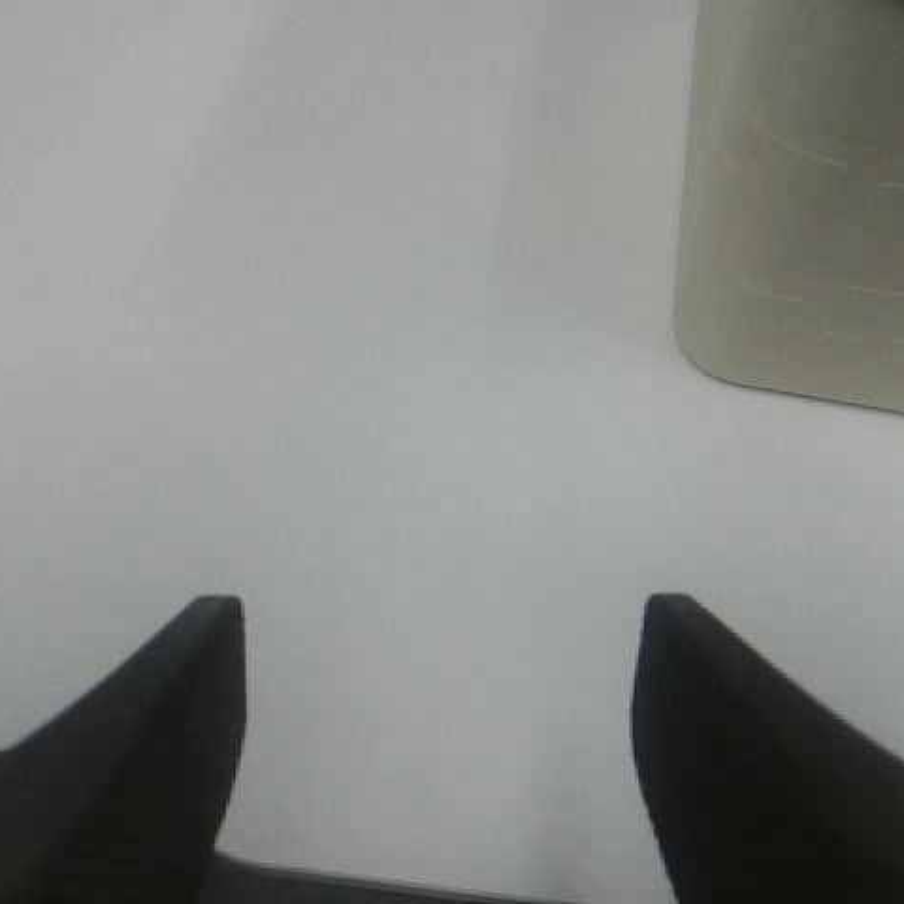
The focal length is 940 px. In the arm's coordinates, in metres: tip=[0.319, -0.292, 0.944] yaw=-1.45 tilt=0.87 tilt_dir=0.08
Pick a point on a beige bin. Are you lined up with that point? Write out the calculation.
Beige bin: at (865, 209)
Going straight down, the gripper lands at: (393, 833)
Offset right in the picture ≈ 0.148 m
Offset up in the picture ≈ 0.179 m
Picture right, in the arm's axes = (cos(yaw), sin(yaw)) = (cos(-1.45), sin(-1.45)) = (0.121, -0.993)
Picture up, in the arm's axes = (-sin(yaw), cos(yaw)) = (0.993, 0.121)
Move = offset right * picture right + offset up * picture up = 0.148 * (0.121, -0.993) + 0.179 * (0.993, 0.121) = (0.196, -0.125) m
New position = tip + move = (0.319, -0.292) + (0.196, -0.125) = (0.515, -0.417) m
Distance to move = sqrt(0.196^2 + (-0.125)^2) = 0.232 m
Lined up (within 0.02 m)? 0.232 >= 0.02, so no
